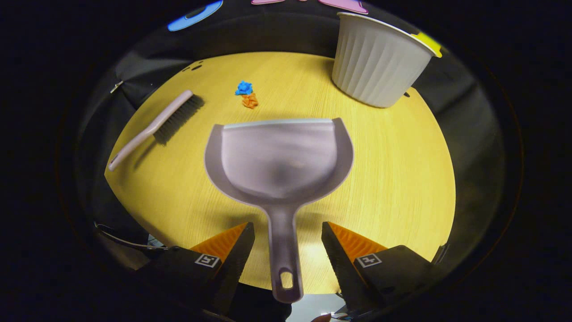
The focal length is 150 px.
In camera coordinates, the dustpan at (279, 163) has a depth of 8 inches.
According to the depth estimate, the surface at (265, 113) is 9 inches from the camera.
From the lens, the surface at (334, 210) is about 7 inches away.
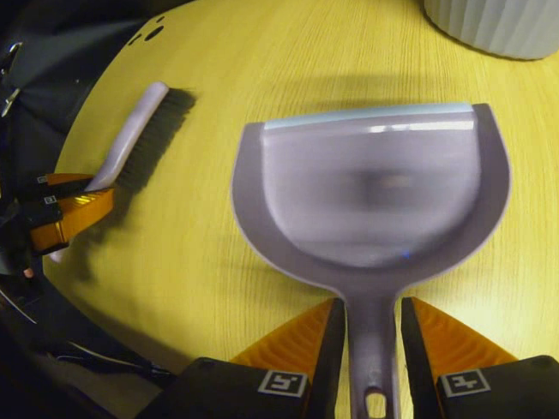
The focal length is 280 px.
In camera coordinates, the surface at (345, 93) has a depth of 9 inches.
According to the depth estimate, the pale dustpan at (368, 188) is 7 inches from the camera.
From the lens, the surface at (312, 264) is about 7 inches away.
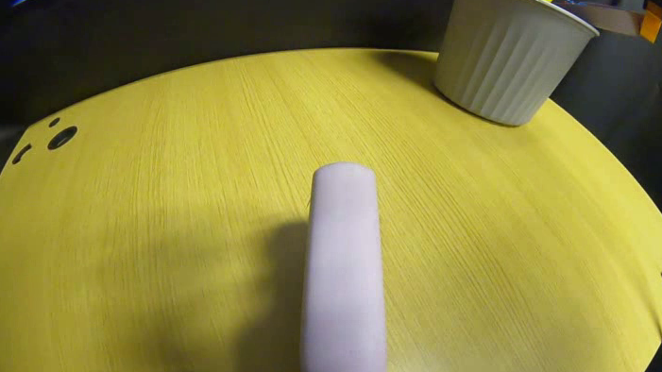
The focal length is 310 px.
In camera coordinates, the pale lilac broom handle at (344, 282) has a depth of 5 inches.
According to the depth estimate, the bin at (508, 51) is 12 inches from the camera.
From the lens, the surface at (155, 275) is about 7 inches away.
